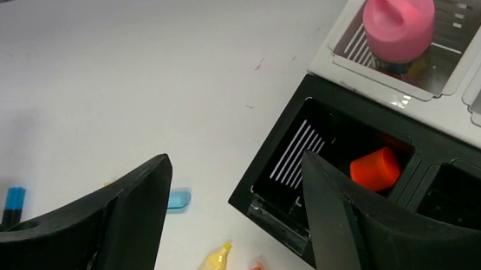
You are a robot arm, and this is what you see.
* **the orange cap seen at <376, 171> side relative to gripper (left/right):** right
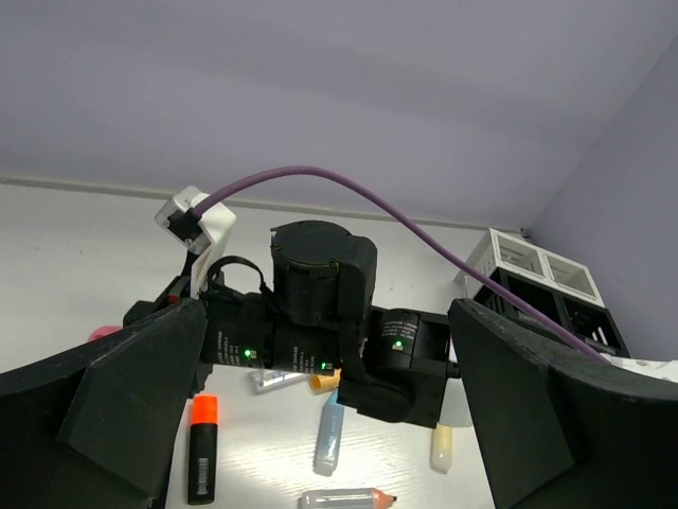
* **the orange-capped marker seen at <206, 405> side relative to gripper (left/right):** left
